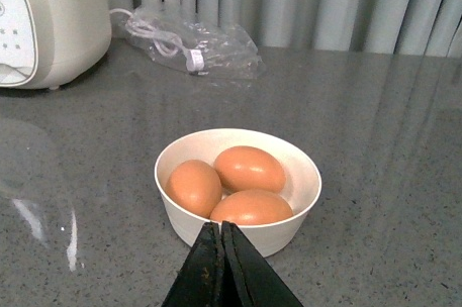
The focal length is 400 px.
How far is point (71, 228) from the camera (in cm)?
30.0
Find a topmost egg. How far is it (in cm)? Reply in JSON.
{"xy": [243, 167], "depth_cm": 30.5}
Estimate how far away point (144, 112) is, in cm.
46.1
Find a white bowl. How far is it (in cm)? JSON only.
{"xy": [202, 144], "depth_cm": 32.7}
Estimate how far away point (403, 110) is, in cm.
47.4
